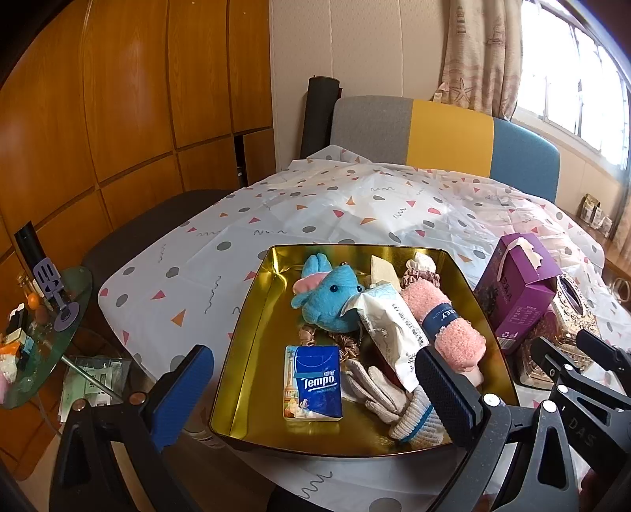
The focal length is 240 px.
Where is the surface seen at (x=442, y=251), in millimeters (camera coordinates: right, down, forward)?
(200, -36, 337)

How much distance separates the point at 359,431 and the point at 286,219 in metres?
0.444

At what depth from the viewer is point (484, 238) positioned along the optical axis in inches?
19.29

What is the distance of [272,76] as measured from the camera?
1137 millimetres

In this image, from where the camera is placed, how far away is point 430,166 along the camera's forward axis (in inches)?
34.39

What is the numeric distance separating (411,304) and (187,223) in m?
0.571

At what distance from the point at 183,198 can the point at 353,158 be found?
0.724 meters

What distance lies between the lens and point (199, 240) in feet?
1.622

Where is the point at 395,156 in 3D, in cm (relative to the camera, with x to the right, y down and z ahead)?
(35.8, -51.8, 92.3)

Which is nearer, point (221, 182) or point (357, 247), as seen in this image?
point (357, 247)

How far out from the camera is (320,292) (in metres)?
0.254

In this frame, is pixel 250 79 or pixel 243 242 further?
pixel 250 79

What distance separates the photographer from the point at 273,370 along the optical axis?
0.250 m

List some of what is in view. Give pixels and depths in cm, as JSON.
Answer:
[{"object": "rolled pink towel", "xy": [446, 323], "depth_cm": 21.9}, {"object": "blue plush toy", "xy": [329, 301], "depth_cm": 24.5}, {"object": "gold tray", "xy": [252, 315], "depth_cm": 28.0}, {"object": "patterned tablecloth", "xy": [355, 205], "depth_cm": 56.7}, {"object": "blue tissue pack", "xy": [313, 384], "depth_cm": 20.2}, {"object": "white wipes pack", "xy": [388, 327], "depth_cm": 20.6}]

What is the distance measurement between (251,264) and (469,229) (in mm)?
541

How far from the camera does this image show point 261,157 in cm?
134.1

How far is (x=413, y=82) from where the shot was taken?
2.865 feet

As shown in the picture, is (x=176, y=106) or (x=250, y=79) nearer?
(x=176, y=106)
